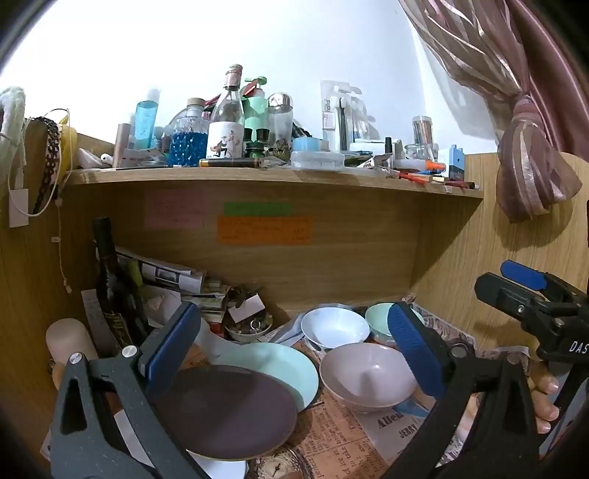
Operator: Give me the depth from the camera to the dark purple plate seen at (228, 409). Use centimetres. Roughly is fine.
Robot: About 26 centimetres
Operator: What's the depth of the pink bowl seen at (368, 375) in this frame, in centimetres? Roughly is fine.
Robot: About 32 centimetres
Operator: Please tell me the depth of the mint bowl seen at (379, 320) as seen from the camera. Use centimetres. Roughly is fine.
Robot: About 50 centimetres
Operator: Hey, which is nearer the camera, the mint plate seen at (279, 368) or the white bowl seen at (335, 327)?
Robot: The mint plate
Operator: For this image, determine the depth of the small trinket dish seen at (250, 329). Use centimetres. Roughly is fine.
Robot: About 44 centimetres
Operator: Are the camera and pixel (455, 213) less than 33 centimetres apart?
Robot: No
